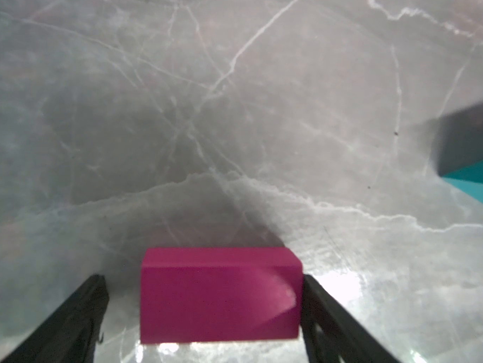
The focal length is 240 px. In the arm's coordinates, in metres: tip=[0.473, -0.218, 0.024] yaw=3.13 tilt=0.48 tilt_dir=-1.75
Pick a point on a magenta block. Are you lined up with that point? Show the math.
Magenta block: pixel (218, 294)
Going straight down, the gripper lands at: (208, 285)
Gap right in the picture ≈ 0.003 m
Gap up in the picture ≈ 0.003 m
Picture right, in the arm's axes = (cos(yaw), sin(yaw)) = (cos(3.13), sin(3.13)) = (-1.000, 0.012)
Picture up, in the arm's axes = (-sin(yaw), cos(yaw)) = (-0.012, -1.000)
Move = gap right × picture right + gap up × picture up = 0.003 × (-1.000, 0.012) + 0.003 × (-0.012, -1.000) = (-0.003, -0.003) m
New position = tip + move = (0.473, -0.218) + (-0.003, -0.003) = (0.470, -0.221) m
Length of the move = √((-0.003)² + (-0.003)²) = 0.004 m
Lined up (within 0.02 m)? 0.004 < 0.02, so yes
